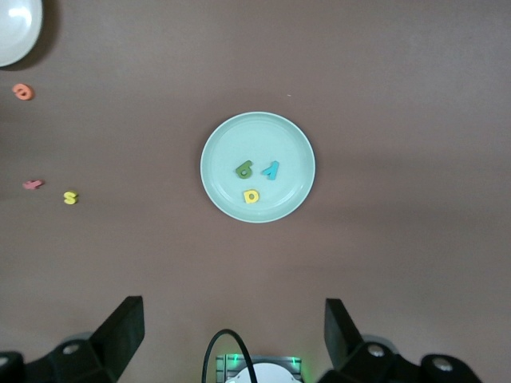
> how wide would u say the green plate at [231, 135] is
20.0 cm.
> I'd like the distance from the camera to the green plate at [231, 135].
53.2 cm.
